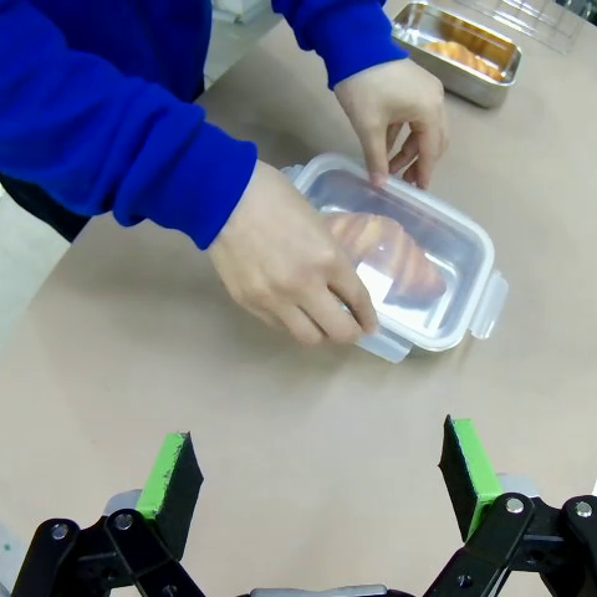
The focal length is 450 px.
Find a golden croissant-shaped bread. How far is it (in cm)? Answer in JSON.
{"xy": [377, 241], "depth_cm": 40.3}
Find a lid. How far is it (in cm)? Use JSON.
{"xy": [424, 260], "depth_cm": 41.1}
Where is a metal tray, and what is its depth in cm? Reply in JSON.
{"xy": [422, 24], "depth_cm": 58.1}
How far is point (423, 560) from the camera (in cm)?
34.5
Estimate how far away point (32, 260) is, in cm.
139.1
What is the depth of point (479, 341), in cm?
42.2
